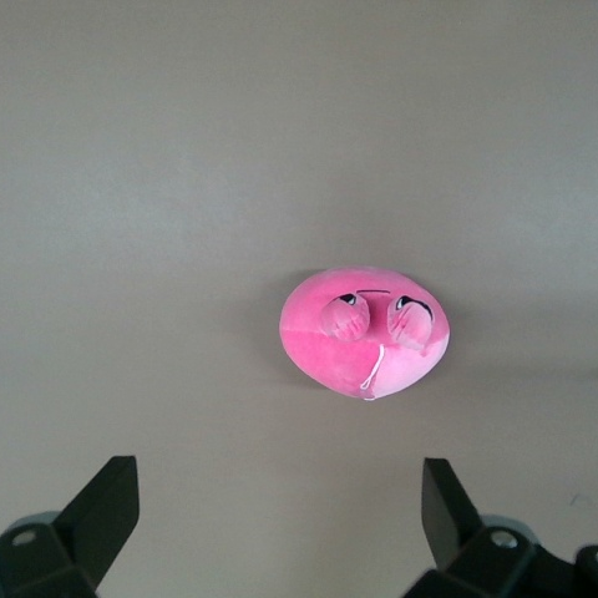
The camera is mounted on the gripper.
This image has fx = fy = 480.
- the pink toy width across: 0.171 m.
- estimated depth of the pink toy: 0.456 m.
